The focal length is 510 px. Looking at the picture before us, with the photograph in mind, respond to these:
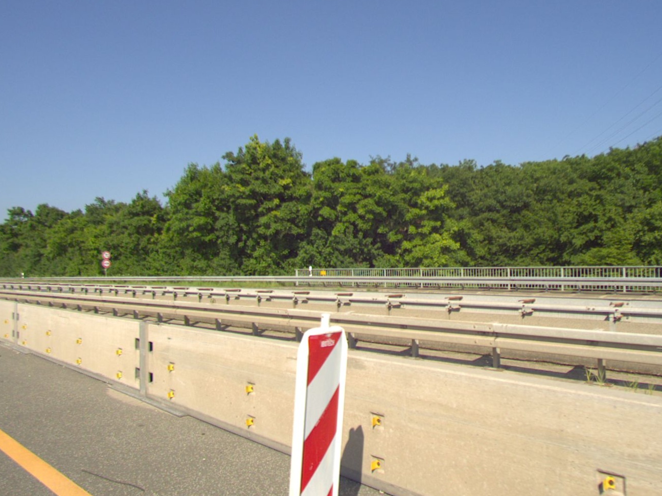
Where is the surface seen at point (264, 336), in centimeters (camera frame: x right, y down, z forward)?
(-134, 174, 1039)

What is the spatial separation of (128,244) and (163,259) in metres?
3.89

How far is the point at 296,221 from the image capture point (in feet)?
120

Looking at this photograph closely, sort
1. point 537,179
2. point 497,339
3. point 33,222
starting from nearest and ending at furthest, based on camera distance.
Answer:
1. point 497,339
2. point 537,179
3. point 33,222

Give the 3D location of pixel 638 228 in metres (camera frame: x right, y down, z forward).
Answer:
(19.85, -1.25, 31.49)

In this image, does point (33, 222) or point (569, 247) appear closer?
point (569, 247)

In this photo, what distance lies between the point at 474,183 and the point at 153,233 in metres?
31.3

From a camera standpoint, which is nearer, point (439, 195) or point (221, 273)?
point (439, 195)

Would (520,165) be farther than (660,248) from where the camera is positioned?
Yes

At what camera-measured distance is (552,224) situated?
37.9 meters

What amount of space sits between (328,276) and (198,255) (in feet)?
43.7

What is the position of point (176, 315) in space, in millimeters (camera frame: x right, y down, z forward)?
(-3447, 1492, 11765)

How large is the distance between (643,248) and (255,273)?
90.3 feet

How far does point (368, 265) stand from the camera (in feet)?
114

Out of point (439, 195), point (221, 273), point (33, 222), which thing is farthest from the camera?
point (33, 222)

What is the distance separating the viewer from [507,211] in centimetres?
4318

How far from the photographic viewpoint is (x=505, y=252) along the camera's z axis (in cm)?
3945

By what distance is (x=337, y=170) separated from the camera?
34619 millimetres

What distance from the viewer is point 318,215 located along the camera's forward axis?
3358 cm

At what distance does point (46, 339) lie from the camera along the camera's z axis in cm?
883

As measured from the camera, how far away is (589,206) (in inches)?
1366

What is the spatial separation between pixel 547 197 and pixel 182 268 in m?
31.0

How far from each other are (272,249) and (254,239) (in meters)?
1.48
